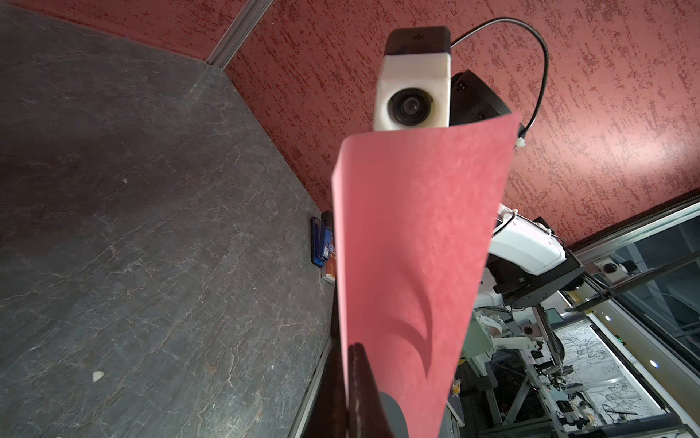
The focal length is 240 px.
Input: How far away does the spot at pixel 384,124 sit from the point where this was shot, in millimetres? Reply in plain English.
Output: The camera sees the spot at pixel 384,124 at a depth of 114 millimetres.
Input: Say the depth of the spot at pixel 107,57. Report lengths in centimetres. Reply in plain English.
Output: The spot at pixel 107,57 appears at a camera distance of 44.0 centimetres.
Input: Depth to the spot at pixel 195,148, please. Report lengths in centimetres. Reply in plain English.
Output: The distance between the lens and the spot at pixel 195,148 is 50.2 centimetres.
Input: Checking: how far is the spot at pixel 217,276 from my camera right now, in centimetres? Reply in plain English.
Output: The spot at pixel 217,276 appears at a camera distance of 40.2 centimetres.
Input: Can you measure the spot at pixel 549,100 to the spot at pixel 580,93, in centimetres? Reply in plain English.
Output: The spot at pixel 549,100 and the spot at pixel 580,93 are 6.0 centimetres apart.
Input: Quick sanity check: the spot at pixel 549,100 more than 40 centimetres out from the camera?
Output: yep
